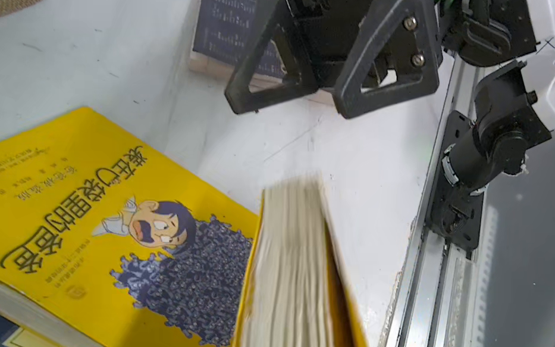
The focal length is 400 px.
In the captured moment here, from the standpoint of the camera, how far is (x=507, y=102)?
359mm

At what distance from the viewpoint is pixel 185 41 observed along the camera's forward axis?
0.45 meters

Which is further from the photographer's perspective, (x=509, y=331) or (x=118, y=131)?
(x=509, y=331)

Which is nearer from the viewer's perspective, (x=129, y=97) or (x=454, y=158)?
(x=129, y=97)

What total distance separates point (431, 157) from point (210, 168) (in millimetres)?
266

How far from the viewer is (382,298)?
37.4 centimetres

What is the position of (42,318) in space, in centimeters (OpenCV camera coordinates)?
(-11.7, 7.0, 26.4)

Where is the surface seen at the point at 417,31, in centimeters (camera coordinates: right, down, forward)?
(7.7, -7.4, 20.8)

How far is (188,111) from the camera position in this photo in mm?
412

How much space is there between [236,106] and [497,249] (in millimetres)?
372

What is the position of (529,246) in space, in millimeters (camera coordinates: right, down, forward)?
(322, 91, 459)

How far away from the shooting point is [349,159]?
0.44 meters

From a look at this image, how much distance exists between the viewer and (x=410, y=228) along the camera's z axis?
1.386 ft

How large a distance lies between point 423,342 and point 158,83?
13.22 inches

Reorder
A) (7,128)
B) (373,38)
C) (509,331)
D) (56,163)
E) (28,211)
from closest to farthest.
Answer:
(373,38)
(28,211)
(56,163)
(7,128)
(509,331)

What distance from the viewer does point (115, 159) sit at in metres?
0.34

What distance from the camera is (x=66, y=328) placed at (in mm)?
262

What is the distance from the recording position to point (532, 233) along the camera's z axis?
0.47 metres

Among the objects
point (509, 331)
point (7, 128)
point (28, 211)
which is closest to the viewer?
point (28, 211)

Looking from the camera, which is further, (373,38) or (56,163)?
(56,163)

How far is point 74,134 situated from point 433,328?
1.100 feet

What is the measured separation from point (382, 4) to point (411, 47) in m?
0.03

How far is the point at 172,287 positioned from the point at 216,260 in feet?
0.11
